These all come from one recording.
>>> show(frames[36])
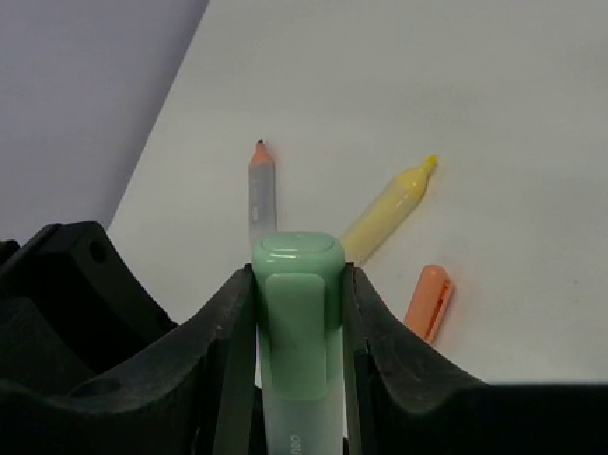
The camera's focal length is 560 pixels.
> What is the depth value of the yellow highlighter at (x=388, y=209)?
about 34.3 cm
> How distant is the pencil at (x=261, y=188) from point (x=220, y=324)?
about 34.8 cm
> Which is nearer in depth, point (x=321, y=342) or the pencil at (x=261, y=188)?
point (x=321, y=342)
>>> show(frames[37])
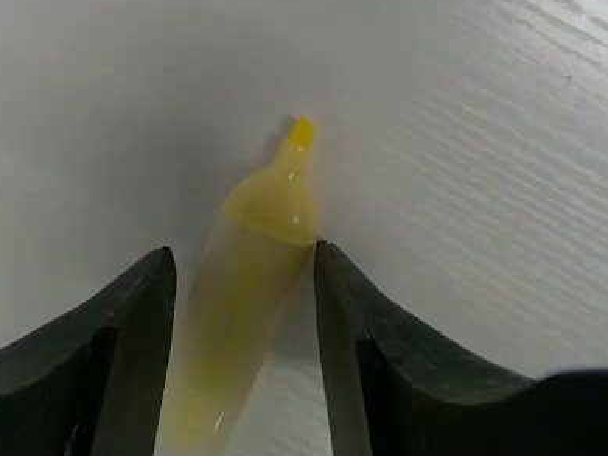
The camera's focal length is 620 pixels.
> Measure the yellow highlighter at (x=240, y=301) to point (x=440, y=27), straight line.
about 7.9 cm
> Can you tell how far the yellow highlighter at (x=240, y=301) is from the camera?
about 15.0 cm
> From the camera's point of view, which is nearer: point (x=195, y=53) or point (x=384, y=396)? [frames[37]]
point (x=384, y=396)
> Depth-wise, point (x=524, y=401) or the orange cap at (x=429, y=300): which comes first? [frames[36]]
point (x=524, y=401)
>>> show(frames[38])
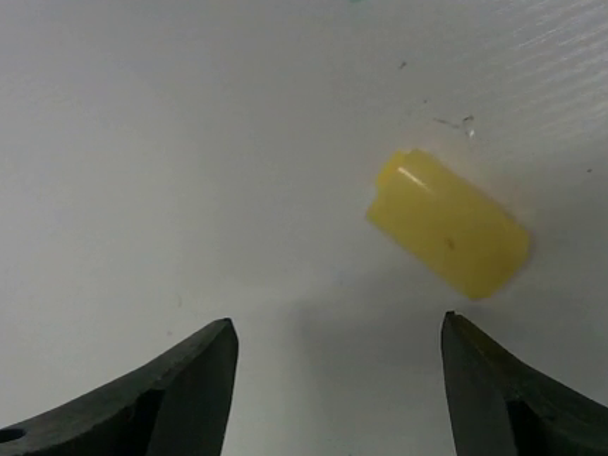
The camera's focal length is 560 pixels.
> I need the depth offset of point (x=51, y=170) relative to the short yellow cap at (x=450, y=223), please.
about 5.5 cm
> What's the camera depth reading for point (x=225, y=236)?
about 18.9 cm
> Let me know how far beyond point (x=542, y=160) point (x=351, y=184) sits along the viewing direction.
about 2.3 cm
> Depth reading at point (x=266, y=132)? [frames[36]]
about 47.4 cm
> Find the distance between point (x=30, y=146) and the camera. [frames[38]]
about 21.0 cm
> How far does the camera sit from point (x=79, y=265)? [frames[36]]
about 16.4 cm
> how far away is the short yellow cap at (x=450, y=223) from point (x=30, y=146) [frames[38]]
about 15.2 cm
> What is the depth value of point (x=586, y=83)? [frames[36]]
about 28.2 cm
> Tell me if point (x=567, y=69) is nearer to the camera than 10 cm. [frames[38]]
no
